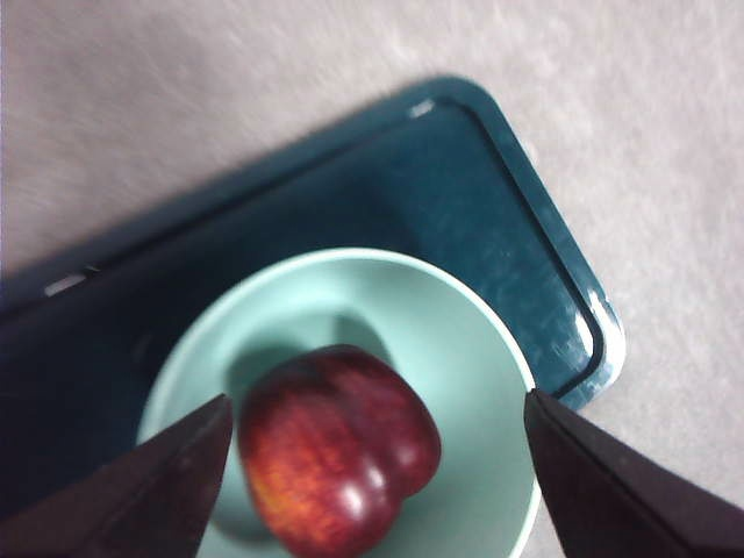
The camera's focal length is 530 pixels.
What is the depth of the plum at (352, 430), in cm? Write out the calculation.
Physical span ≈ 6.1 cm
Opposite edges: (260, 515), (405, 382)
Apparent span = √((405 - 260)² + (515 - 382)²) = 197 px
Distance = focal length × physical span / apparent span = 530 × 6.1 / 197 = 16.4 cm
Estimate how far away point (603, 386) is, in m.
0.245
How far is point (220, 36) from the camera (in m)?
0.223
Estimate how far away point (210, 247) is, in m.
0.208
